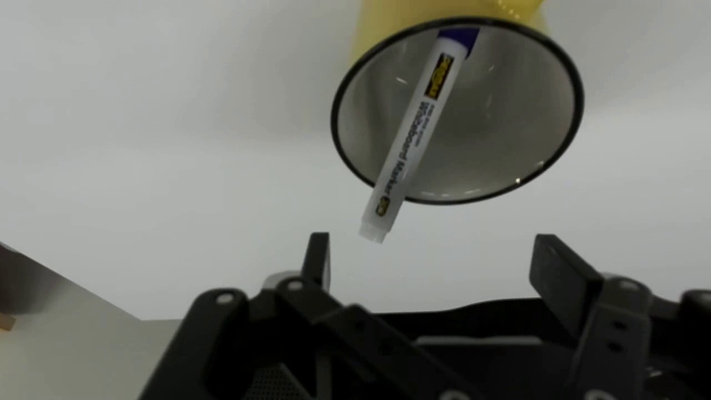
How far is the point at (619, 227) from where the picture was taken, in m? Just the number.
0.348
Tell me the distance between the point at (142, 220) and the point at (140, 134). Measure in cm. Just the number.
13.0
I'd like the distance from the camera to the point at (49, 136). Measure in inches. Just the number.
12.4
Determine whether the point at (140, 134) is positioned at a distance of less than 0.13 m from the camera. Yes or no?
no
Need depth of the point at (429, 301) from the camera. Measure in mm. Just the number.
501
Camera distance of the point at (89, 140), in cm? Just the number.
31.6
